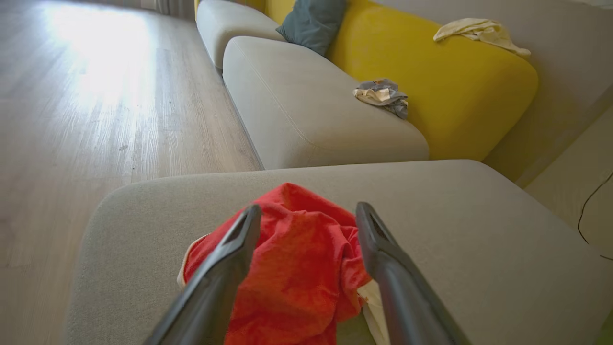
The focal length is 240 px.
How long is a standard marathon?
About 42.2 km
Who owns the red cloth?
I can't tell from the photo who owns it.
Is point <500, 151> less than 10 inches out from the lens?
no
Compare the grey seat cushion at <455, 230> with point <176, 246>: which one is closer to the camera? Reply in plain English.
The closer one is point <176, 246>.
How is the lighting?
Soft daylight, with glare on the floor
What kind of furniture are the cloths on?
They are on a sofa with grey seats and a yellow back.
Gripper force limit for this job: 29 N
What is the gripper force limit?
29 N
